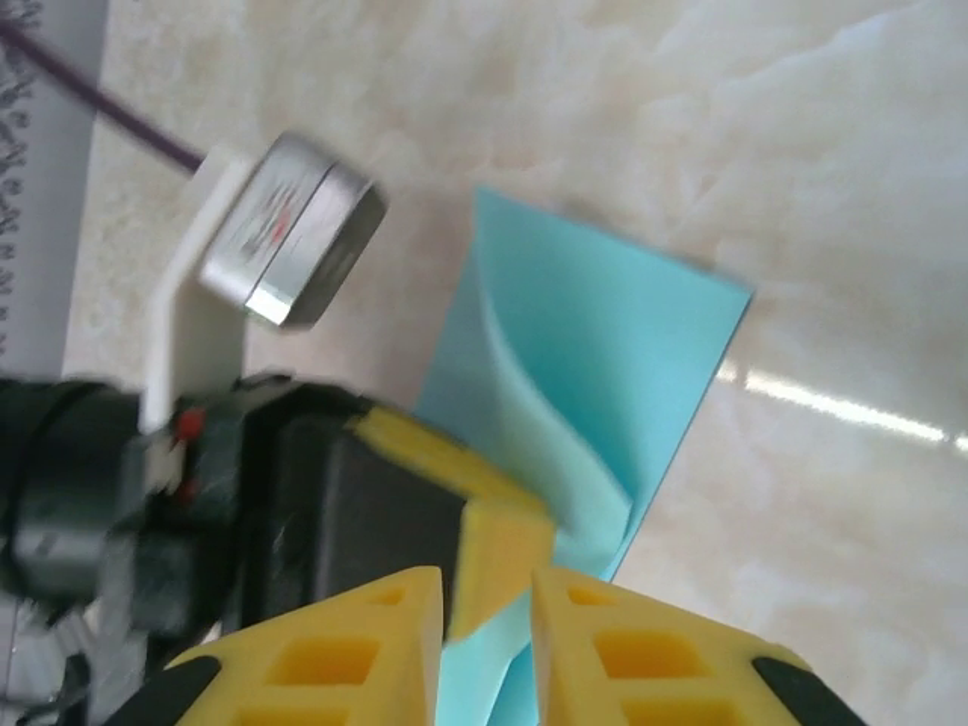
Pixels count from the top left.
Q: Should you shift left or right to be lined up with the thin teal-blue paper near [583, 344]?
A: The side of the gripper that the thin teal-blue paper near [583, 344] is on is the right.
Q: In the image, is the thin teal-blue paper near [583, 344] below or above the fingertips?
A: The thin teal-blue paper near [583, 344] appears above the fingertips in the image.
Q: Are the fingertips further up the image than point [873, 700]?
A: Yes.
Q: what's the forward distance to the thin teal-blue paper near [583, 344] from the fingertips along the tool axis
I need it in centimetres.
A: The along-axis distance from the fingertips to the thin teal-blue paper near [583, 344] works out to 9.1cm.
